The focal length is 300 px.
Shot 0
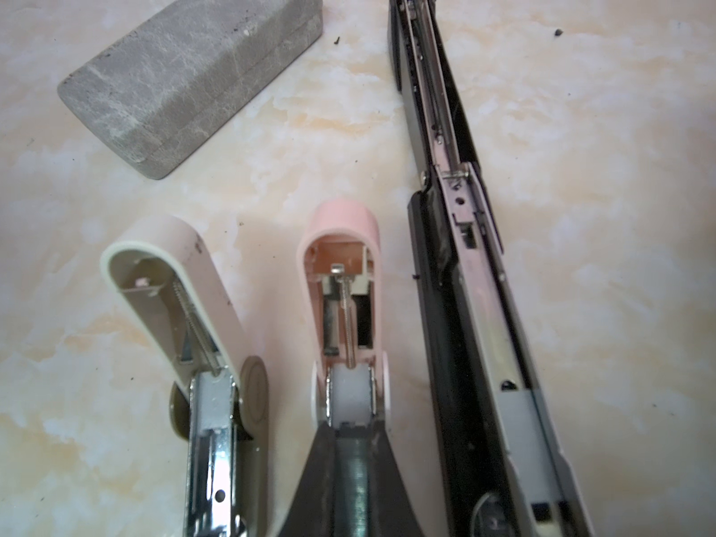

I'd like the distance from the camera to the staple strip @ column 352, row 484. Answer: 0.088 meters
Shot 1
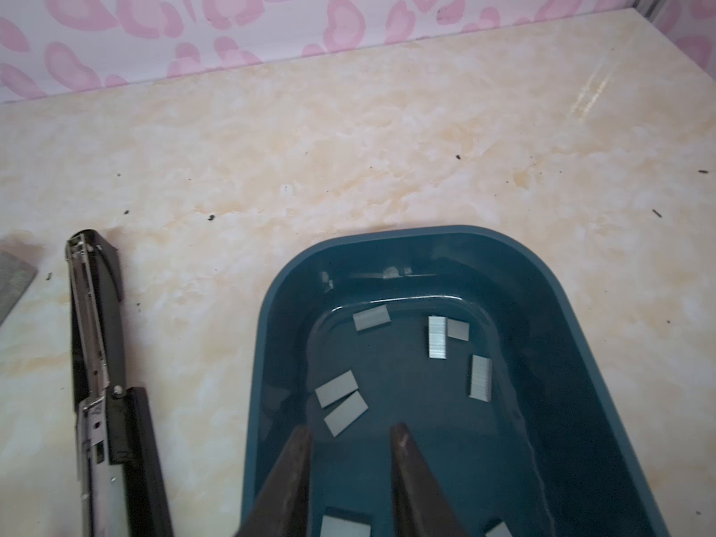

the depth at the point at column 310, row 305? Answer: 0.207 meters
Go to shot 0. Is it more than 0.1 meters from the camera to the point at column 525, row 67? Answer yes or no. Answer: yes
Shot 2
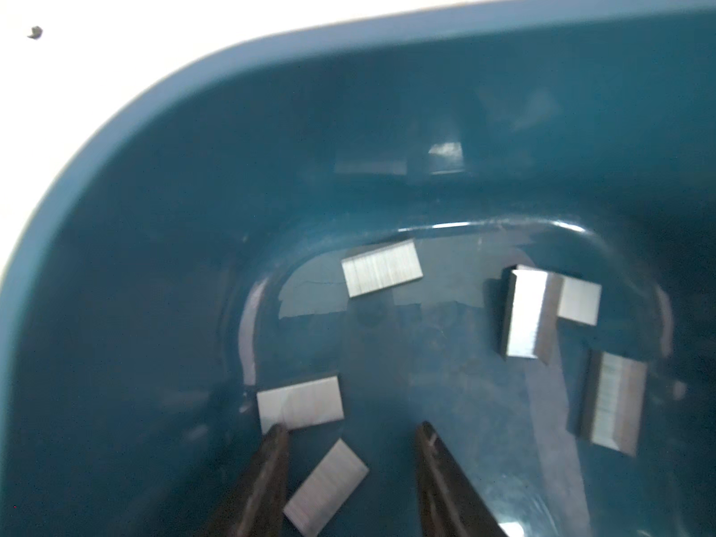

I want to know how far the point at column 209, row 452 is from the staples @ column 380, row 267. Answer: 0.072 meters
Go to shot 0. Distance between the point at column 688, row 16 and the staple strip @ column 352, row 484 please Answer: 0.328 meters
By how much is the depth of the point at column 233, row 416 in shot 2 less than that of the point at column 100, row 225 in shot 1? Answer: 0.191 meters
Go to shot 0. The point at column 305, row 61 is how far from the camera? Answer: 0.209 meters
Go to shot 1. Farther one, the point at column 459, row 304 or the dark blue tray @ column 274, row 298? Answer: the point at column 459, row 304
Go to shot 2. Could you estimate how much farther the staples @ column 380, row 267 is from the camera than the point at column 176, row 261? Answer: 0.037 meters
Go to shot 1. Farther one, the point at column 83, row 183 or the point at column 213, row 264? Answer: the point at column 83, row 183
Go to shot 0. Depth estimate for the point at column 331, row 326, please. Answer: 0.097 meters
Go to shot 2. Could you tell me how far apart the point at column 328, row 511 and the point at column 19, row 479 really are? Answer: 0.078 meters
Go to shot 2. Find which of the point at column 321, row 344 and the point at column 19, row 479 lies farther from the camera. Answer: the point at column 321, row 344
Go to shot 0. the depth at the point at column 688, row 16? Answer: 0.205 meters
